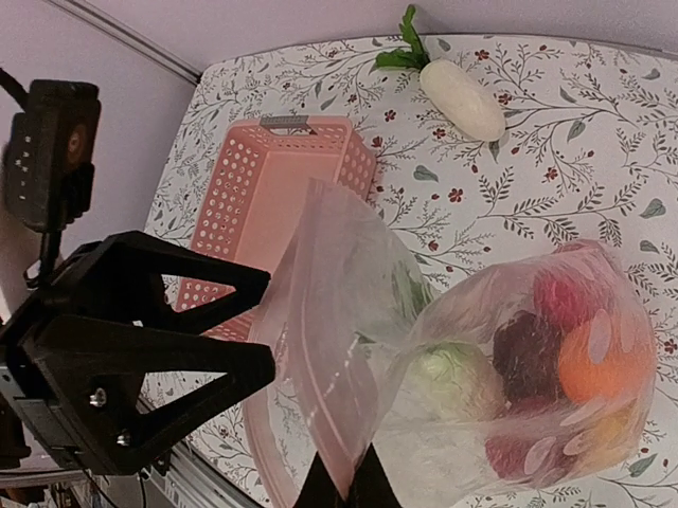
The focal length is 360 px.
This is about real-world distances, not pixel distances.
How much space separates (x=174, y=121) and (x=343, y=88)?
47.3 cm

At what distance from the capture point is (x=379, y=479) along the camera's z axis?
6.5 centimetres

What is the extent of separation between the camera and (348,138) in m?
0.356

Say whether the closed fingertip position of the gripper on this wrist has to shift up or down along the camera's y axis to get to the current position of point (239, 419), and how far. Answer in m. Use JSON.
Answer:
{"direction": "down", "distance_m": 0.188}

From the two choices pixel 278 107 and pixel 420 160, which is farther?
pixel 278 107

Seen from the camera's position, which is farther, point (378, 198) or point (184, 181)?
point (184, 181)

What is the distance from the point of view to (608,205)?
0.946ft

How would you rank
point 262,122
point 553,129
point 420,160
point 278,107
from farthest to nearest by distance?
point 278,107 → point 262,122 → point 420,160 → point 553,129

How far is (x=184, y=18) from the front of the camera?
1.730ft

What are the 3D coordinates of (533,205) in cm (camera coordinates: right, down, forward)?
(19.6, -4.7, 33.0)

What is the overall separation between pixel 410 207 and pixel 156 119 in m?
0.632

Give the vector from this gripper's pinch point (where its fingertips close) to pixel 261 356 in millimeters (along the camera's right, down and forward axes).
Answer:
(-30, -15, 31)

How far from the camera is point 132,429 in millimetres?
112

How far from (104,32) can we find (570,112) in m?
0.829

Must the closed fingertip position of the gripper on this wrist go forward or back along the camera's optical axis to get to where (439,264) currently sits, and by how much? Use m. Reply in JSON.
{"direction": "forward", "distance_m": 0.278}

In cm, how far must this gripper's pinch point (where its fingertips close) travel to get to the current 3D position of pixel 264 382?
4.6

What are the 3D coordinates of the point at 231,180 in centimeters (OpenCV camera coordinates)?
(-15.4, -10.2, 48.9)

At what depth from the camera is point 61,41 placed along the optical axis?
474mm

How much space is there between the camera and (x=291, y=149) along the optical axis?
0.496m

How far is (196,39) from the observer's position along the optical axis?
60.0 centimetres

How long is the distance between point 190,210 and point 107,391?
0.561 m

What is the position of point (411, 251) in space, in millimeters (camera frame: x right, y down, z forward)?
(77, -1, 390)

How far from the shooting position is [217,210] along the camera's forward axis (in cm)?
48.2

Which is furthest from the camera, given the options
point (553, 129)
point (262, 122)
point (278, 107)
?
point (278, 107)

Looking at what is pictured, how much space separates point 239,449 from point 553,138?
570 mm

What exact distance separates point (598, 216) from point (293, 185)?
379mm
